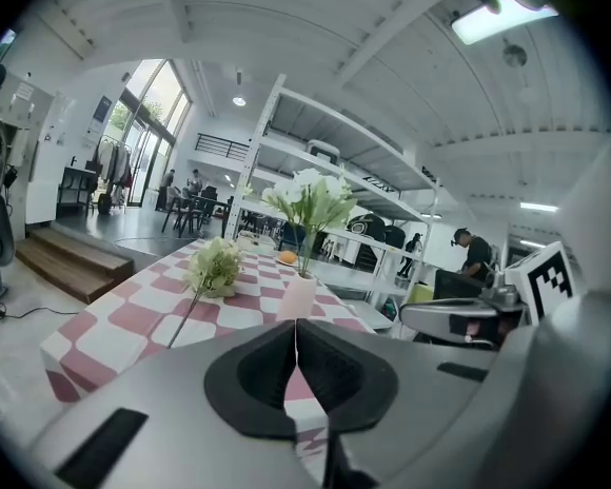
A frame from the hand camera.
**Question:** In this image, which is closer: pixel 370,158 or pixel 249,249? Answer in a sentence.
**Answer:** Of the two, pixel 370,158 and pixel 249,249, the one nearest the camera is pixel 249,249.

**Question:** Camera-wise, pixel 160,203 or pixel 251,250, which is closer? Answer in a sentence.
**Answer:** Between pixel 251,250 and pixel 160,203, the nearer to the camera turns out to be pixel 251,250.

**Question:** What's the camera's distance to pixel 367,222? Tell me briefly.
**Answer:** The photo places pixel 367,222 at a depth of 1.48 m.

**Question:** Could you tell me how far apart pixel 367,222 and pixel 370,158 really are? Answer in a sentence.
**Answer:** The direct distance between pixel 367,222 and pixel 370,158 works out to 0.71 m.

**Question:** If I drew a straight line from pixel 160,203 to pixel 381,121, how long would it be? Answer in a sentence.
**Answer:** In the real scene, pixel 160,203 and pixel 381,121 are separated by 5.69 m, point to point.

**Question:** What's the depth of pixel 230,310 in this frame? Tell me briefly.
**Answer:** The depth at pixel 230,310 is 0.30 m.

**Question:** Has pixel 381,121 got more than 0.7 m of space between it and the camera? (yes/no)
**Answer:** Yes

